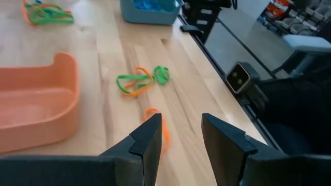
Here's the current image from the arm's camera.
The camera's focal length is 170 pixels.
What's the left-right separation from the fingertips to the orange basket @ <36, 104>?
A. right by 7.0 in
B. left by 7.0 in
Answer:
B
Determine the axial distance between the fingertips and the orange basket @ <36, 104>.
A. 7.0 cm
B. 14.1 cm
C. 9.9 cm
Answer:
C
